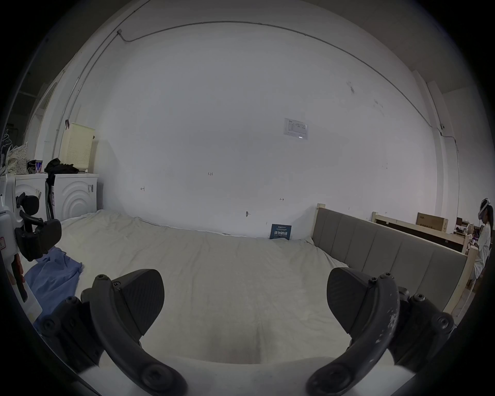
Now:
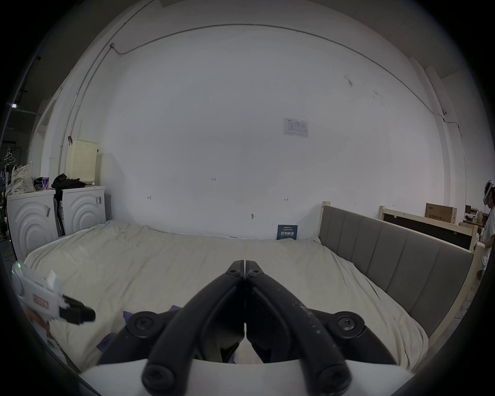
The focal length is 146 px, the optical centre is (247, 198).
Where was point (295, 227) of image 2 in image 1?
[289, 227]
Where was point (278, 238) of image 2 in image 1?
[271, 237]
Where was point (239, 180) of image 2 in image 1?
[236, 177]
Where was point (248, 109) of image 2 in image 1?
[250, 107]
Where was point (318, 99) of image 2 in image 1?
[319, 103]
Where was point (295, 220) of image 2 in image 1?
[289, 221]
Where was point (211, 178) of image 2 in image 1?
[208, 172]
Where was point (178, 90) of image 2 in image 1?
[181, 82]
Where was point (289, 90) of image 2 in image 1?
[292, 92]
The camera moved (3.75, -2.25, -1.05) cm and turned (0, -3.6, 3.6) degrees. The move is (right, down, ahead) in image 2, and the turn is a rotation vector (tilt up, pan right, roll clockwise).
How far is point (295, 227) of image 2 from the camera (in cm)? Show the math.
Same point in image 1: (289, 227)
Lens distortion: small
With the camera's turn undone = (289, 227) rotated by (0, 3.6, -3.6) degrees = (301, 225)
Parallax in x = 301 − 295 = 6 px, too small to triangulate
Depth ≈ 121.6 cm
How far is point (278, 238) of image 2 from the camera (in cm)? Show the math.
Same point in image 1: (271, 237)
Lens distortion: small
With the camera's turn undone = (271, 237) rotated by (0, 3.6, -3.6) degrees = (283, 236)
Parallax in x = 283 − 278 = 5 px, too small to triangulate
Depth ≈ 122.2 cm
